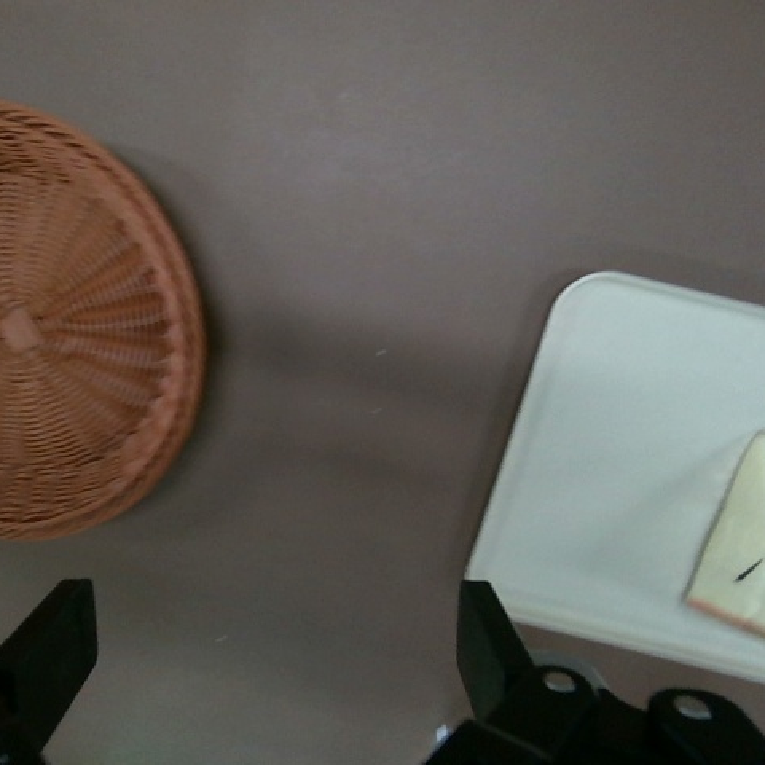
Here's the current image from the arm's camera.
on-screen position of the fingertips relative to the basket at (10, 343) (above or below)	Below
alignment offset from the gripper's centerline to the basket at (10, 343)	Left 8.6 in / up 1.5 in
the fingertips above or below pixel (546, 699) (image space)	Above
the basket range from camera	17.7 in
